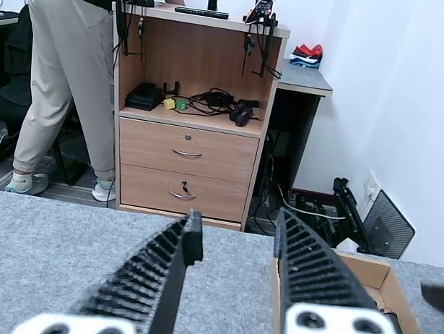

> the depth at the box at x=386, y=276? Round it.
About 43 cm.
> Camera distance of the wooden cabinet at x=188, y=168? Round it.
About 121 cm.
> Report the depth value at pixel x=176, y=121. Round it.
About 114 cm.
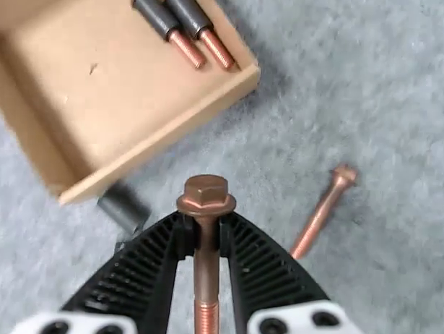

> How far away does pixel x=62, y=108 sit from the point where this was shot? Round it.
About 26 cm.
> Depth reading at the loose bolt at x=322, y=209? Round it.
About 23 cm.
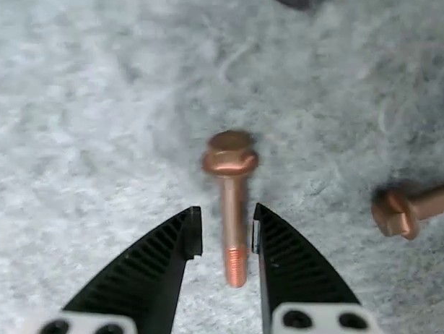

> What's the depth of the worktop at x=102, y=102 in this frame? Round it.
About 12 cm.
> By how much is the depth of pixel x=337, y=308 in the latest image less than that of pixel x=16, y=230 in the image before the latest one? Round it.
18 cm.
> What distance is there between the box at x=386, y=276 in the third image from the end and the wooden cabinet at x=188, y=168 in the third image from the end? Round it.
About 86 cm.
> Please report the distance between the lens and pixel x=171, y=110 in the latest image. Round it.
About 12 cm.
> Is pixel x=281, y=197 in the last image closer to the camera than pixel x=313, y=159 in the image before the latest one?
Yep.
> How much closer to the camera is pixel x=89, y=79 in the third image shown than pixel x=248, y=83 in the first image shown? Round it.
117 cm.
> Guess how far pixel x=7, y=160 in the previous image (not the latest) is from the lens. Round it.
About 26 cm.
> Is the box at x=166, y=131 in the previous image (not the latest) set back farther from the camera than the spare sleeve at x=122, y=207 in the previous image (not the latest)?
Nope.
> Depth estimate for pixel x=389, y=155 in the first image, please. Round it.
About 119 cm.
